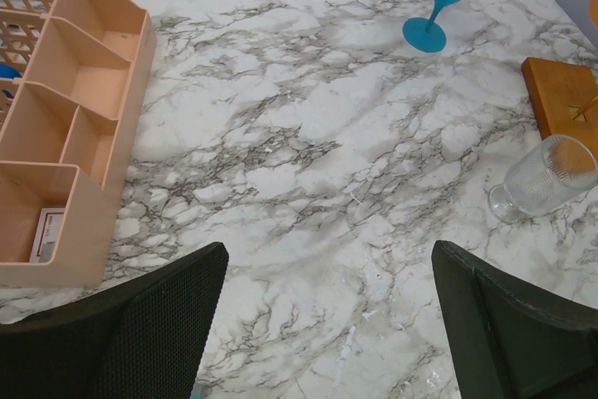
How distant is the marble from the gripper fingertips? 0.325 m.
